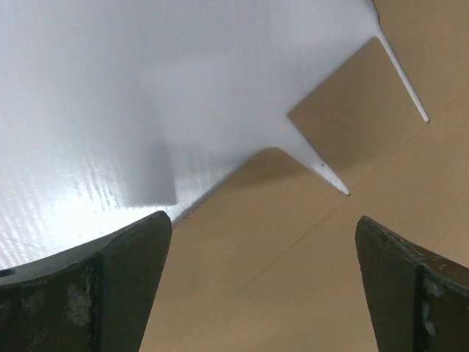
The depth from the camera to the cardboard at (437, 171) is 19 centimeters.
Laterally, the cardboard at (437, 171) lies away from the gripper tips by 10 centimeters to the right.
